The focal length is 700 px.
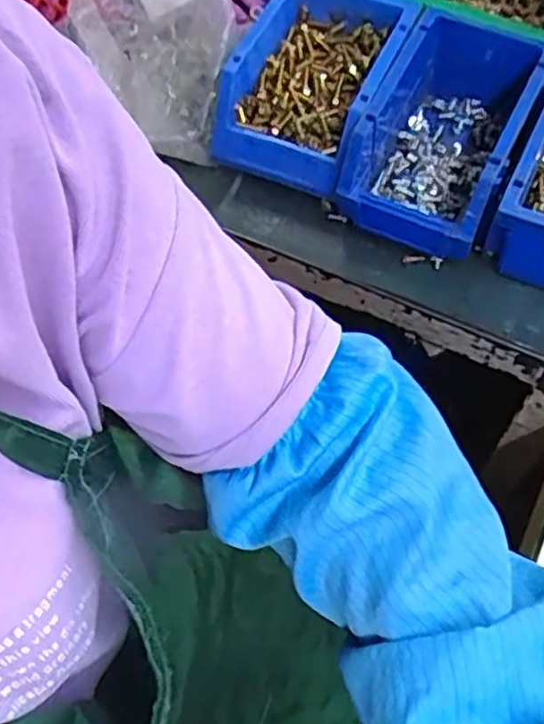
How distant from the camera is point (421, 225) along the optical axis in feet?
1.58

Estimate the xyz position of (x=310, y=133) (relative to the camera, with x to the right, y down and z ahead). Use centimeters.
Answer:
(2.9, -16.5, 51.4)

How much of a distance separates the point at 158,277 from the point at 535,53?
0.39 m

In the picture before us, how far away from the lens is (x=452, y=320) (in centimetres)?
48.1

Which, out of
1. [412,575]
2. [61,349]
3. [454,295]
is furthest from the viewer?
[454,295]

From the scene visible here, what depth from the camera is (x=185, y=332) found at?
0.846 feet

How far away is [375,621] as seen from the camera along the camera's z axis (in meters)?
0.29

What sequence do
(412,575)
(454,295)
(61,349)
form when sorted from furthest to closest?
(454,295)
(412,575)
(61,349)

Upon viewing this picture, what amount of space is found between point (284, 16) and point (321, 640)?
46.3 centimetres

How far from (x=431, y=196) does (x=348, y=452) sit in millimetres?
287

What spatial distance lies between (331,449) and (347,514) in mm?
31

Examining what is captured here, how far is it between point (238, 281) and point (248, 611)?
0.30 m

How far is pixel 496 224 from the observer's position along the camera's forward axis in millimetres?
460

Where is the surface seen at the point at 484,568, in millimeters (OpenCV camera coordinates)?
(90, 88, 289)

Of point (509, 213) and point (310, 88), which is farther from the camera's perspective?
point (310, 88)

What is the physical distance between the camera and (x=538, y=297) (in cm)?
49.4

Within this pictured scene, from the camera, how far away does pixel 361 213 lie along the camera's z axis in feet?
1.64

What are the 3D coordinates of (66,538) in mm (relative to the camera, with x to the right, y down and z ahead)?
(-74, 64, 253)

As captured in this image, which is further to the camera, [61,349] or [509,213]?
[509,213]

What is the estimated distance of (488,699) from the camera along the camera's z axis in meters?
0.26

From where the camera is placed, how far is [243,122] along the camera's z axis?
524 millimetres

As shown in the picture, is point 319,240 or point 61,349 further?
point 319,240

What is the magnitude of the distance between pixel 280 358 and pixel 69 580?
0.383 feet
